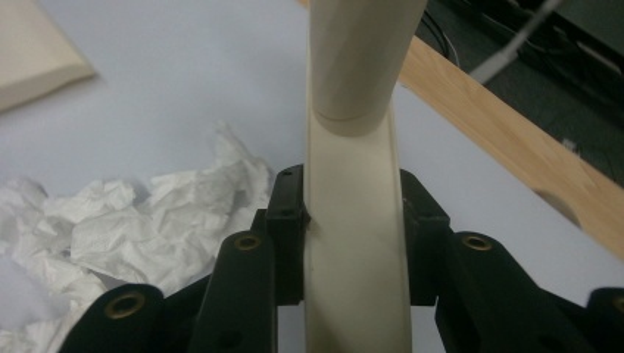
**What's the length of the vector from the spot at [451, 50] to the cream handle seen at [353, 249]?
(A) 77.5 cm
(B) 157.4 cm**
B

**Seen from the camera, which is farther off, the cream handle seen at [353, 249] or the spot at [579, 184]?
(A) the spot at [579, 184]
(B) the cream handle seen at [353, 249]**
A

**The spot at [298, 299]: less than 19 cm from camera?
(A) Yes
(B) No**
A

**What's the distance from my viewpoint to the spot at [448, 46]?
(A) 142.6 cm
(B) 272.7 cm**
A

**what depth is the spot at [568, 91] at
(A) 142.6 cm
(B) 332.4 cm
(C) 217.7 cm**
A

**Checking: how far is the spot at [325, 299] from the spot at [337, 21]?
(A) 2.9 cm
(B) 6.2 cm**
B

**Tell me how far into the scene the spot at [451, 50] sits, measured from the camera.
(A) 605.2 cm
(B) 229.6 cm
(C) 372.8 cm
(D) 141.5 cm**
D

